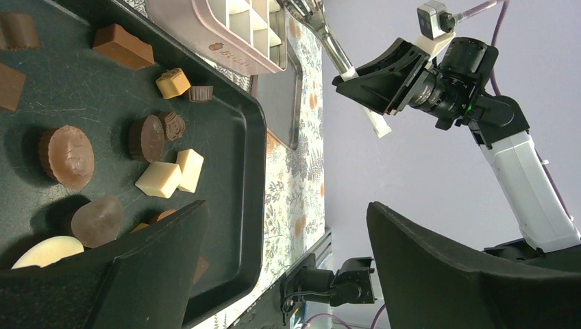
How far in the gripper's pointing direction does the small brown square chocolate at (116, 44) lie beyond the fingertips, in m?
About 0.11 metres along the axis.

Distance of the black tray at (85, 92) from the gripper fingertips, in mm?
Around 157 millimetres to the black tray at (85, 92).

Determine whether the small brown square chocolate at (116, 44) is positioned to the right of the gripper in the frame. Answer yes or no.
No.

